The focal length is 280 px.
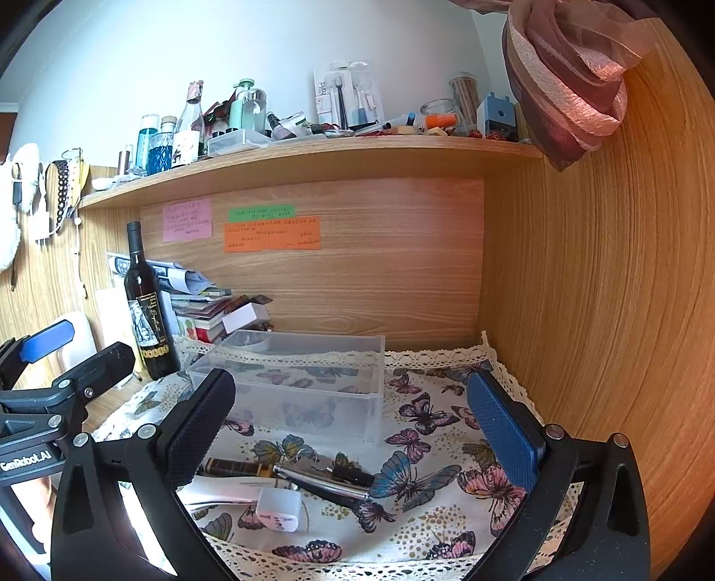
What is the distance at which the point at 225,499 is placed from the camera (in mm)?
186

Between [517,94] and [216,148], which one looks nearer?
[517,94]

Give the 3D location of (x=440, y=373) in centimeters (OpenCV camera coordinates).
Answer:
(15.2, 13.1, 43.9)

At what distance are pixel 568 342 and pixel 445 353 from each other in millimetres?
256

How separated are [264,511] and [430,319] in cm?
45.3

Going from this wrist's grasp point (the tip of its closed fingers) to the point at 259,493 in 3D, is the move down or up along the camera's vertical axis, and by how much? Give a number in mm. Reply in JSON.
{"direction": "down", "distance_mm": 147}

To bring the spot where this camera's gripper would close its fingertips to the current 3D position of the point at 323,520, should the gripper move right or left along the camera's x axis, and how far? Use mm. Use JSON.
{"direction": "left", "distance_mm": 26}

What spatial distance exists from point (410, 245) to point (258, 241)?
29.7cm

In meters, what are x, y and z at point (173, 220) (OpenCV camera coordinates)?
(-0.409, -0.176, 0.524)

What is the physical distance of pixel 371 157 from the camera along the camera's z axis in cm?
31.2

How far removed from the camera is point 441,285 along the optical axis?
0.52 meters

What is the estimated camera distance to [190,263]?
0.55 meters

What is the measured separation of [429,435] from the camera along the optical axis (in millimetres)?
305

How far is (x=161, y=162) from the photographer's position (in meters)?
0.32

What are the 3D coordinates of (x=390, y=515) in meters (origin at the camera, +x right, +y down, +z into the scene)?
(0.036, 0.201, 0.192)

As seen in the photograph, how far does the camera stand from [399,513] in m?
0.19

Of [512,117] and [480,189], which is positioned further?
[480,189]

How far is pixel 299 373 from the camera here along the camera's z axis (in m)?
0.46

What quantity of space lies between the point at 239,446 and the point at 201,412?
0.26 meters

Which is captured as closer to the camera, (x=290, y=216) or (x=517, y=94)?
(x=517, y=94)

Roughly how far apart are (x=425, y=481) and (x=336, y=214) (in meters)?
0.45

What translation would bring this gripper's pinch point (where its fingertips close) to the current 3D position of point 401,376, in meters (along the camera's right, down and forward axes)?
(0.082, 0.097, 0.312)

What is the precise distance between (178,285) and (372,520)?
0.48m

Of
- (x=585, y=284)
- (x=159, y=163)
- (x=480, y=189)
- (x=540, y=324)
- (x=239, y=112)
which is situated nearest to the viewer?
(x=585, y=284)

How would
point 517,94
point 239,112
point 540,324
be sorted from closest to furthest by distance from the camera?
point 517,94 < point 540,324 < point 239,112

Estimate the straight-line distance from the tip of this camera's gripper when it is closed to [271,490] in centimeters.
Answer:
16.4

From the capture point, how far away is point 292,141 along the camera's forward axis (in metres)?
0.28
